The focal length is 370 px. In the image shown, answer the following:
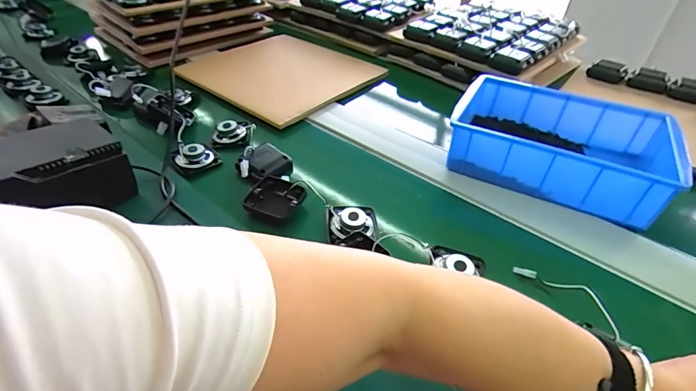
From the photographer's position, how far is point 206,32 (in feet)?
3.219

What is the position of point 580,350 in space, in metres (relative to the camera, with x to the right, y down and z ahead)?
(0.149, 0.100, 0.240)

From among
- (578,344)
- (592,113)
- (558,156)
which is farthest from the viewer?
(592,113)

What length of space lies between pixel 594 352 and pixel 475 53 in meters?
0.672

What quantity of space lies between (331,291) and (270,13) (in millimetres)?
1083

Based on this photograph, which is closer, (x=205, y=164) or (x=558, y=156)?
(x=558, y=156)

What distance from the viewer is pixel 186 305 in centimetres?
14.4

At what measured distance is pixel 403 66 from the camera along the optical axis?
91.7 cm

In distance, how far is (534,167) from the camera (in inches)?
20.36

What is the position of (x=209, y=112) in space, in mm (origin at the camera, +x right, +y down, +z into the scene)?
(-292, -174, 787)

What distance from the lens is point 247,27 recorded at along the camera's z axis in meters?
1.072

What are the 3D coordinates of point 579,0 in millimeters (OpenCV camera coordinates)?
(1168, -985, 1890)

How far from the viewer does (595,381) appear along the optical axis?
9.61 inches

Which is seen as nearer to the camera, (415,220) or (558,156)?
(558,156)

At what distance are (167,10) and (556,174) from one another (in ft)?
3.047

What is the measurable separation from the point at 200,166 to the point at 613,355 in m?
0.578

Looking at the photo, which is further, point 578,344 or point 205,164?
point 205,164

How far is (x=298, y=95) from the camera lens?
1.127m

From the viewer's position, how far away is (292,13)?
1.122 metres

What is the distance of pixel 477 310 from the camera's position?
22.5 centimetres

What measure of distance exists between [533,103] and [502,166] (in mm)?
185

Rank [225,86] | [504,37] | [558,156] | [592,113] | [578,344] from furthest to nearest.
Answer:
[225,86], [504,37], [592,113], [558,156], [578,344]

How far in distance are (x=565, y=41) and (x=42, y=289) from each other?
98.4cm
